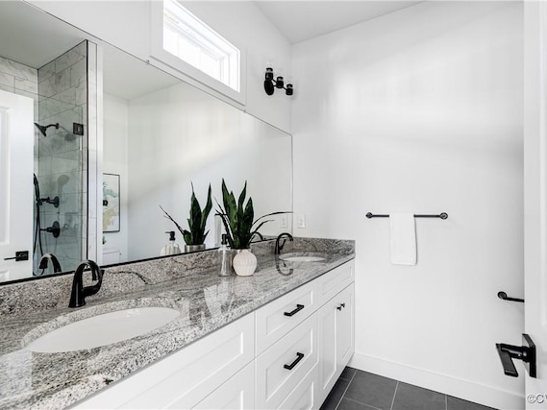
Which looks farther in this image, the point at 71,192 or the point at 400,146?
the point at 400,146

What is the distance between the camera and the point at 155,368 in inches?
26.7

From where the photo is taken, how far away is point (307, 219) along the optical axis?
242 centimetres

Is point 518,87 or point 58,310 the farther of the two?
point 518,87

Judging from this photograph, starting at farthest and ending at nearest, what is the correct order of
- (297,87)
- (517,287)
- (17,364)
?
(297,87) → (517,287) → (17,364)

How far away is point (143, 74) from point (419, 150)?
69.1 inches

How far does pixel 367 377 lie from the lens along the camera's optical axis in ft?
6.65

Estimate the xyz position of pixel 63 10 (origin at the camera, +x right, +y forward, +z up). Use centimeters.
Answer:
(-74, 102, 69)

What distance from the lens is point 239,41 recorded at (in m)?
1.92

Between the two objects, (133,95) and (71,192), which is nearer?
(71,192)

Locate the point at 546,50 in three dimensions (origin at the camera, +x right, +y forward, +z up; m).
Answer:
(0.52, 0.52, 0.29)

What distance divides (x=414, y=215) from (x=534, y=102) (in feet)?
4.79

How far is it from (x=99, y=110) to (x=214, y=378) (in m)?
1.08

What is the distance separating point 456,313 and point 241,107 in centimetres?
198

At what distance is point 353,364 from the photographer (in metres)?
2.16

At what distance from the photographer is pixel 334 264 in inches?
69.9

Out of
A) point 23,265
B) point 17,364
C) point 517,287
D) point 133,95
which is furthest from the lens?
point 517,287

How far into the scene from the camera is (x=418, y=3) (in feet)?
6.57

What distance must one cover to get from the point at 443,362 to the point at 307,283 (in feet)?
4.02

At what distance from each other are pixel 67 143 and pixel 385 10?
2.24 metres

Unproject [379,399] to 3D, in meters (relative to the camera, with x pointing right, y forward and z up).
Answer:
(0.67, 1.78, -1.23)

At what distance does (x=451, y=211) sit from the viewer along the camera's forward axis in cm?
185

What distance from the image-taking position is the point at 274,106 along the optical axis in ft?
7.56
